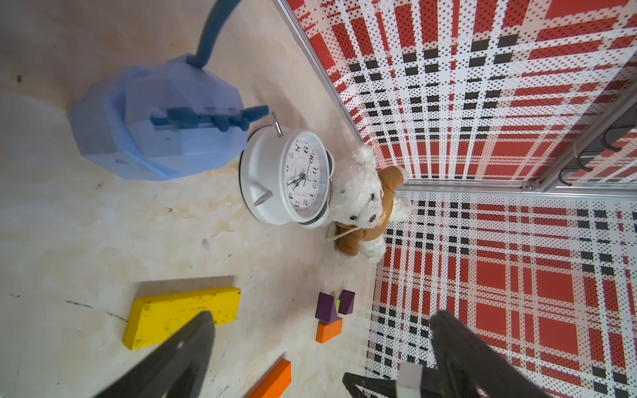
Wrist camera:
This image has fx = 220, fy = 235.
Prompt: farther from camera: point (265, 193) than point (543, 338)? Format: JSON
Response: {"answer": false}

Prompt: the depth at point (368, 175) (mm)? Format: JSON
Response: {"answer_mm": 361}

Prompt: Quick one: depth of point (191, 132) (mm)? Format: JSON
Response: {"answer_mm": 100}

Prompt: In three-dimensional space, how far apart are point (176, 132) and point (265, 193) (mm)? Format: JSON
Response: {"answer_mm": 130}

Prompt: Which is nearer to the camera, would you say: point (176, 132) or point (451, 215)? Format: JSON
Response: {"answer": "point (176, 132)"}

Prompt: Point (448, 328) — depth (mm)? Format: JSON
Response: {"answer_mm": 83}

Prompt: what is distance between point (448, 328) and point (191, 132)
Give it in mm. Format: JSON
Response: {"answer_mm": 129}

